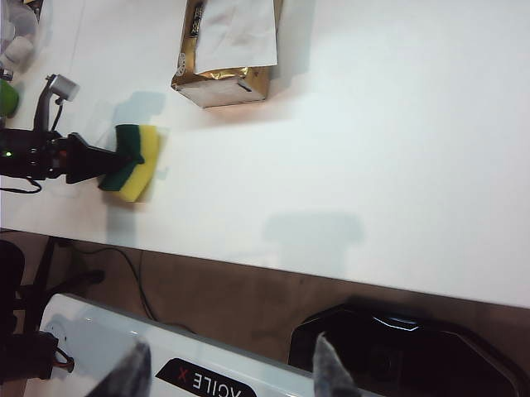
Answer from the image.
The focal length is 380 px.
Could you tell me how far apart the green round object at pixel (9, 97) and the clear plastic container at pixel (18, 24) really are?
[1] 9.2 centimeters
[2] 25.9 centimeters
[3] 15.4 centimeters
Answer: 3
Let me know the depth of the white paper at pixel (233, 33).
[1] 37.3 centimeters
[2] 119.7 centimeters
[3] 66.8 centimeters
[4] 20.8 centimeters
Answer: 1
